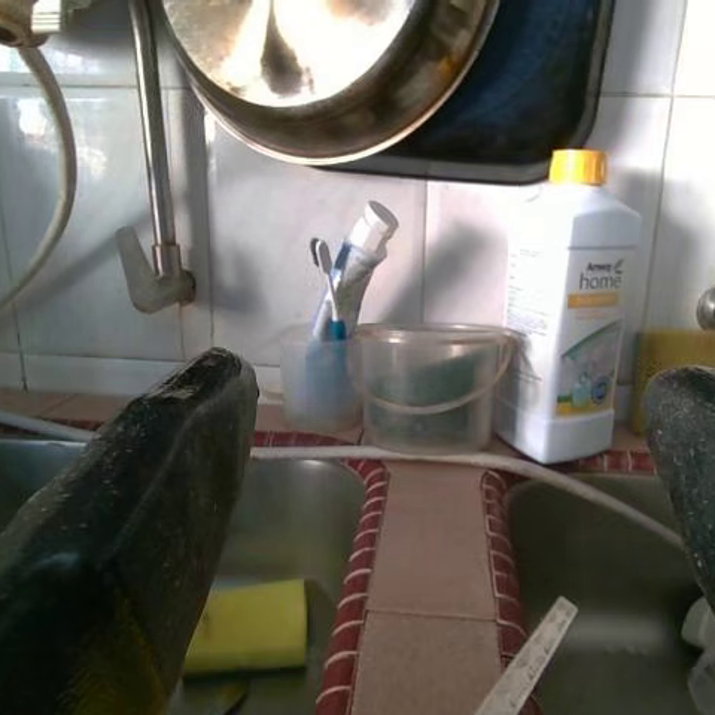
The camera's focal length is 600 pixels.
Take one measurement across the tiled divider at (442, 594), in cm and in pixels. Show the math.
True size: about 6.3 cm
Endpoints: (369, 587), (494, 599)
Size in the image = sqrt((494 - 369)^2 + (599 - 587)^2) = 126 px
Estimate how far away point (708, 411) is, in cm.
8.2
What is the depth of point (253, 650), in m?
0.435
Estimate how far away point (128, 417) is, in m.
0.072
